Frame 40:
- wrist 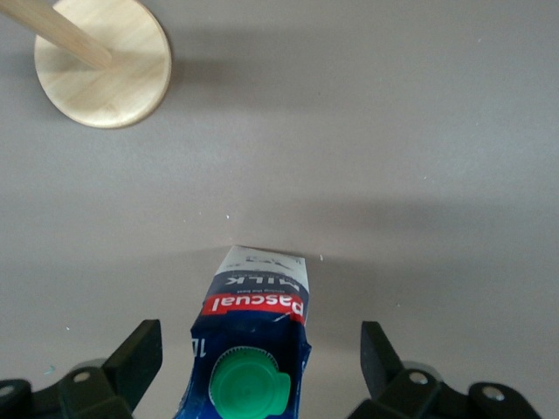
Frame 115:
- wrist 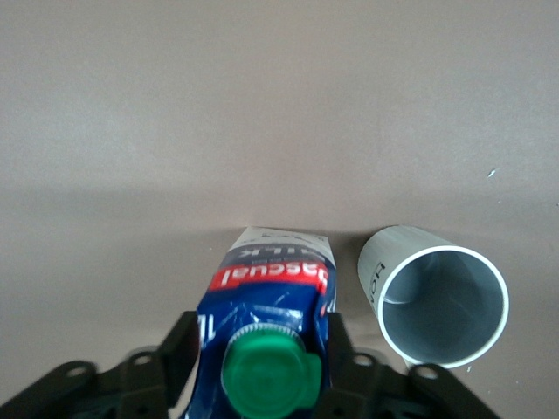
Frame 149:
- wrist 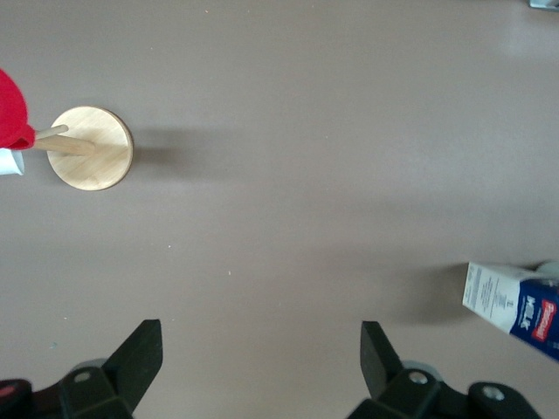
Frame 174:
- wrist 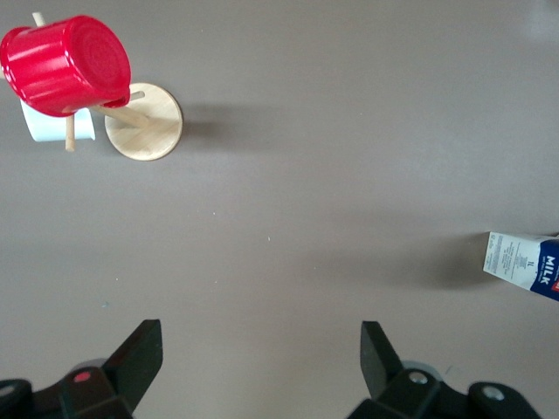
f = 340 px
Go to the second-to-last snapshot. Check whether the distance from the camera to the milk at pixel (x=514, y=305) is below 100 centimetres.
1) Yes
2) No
1
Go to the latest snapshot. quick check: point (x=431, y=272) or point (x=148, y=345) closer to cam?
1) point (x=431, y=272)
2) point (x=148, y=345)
2
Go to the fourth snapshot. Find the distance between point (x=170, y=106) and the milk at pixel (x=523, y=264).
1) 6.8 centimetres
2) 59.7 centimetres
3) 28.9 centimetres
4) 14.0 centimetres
2
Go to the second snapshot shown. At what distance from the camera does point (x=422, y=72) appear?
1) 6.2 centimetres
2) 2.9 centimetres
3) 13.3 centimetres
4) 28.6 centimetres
4
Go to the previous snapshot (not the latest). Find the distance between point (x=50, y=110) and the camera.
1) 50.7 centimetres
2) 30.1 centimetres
1
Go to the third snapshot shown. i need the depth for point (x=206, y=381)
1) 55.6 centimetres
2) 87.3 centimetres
1
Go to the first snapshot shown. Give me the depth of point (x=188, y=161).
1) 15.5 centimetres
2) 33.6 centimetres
2
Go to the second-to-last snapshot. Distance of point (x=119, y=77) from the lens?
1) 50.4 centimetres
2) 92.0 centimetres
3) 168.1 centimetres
1
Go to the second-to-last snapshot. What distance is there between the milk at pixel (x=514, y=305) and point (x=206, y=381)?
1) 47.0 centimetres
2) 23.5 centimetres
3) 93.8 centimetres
1
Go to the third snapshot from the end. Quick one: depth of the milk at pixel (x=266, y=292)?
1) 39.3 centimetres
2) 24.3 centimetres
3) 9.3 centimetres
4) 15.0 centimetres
4
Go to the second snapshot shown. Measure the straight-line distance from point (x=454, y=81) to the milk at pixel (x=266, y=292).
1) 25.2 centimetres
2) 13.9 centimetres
1
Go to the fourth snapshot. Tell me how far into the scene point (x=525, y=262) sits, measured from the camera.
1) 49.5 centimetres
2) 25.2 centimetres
1
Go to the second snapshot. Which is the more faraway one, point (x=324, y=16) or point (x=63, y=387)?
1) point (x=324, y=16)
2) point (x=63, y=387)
1
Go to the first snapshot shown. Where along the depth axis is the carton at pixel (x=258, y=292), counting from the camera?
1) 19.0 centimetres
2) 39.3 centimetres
1
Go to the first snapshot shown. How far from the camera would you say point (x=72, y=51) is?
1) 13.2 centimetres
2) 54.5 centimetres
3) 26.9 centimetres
3
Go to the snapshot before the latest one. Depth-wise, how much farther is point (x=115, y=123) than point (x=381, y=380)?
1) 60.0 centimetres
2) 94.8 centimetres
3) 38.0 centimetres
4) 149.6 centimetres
3
